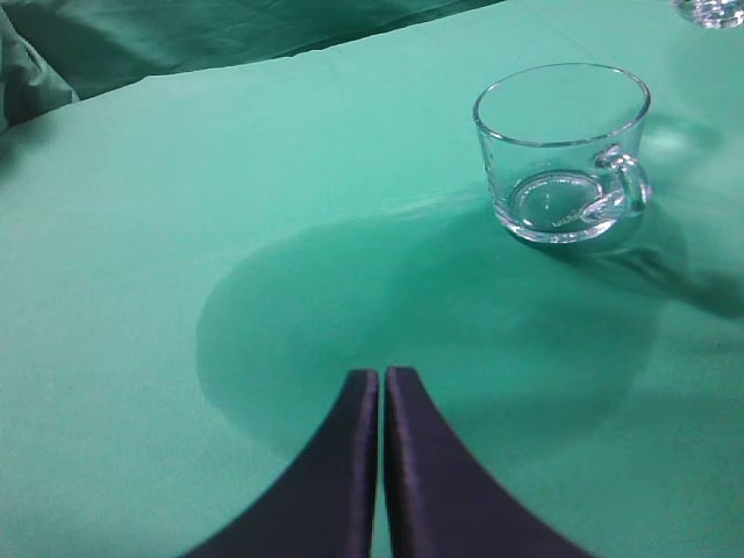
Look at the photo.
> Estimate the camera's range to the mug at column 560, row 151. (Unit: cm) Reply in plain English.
In this image, the depth of the mug at column 560, row 151 is roughly 28.9 cm.
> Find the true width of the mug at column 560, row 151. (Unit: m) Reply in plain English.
For the mug at column 560, row 151, the width is 0.081 m.
